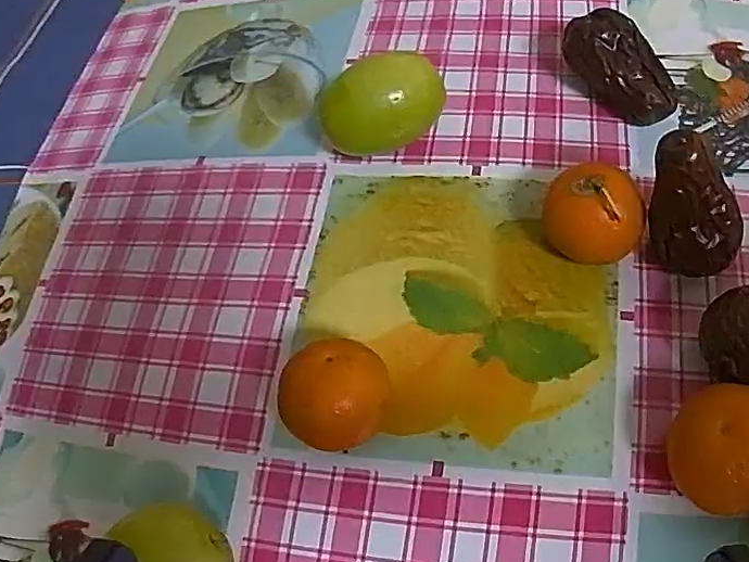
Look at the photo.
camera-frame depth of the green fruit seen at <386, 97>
about 234 mm

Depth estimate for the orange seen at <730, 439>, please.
about 168 mm

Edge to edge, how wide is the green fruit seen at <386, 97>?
about 49 mm

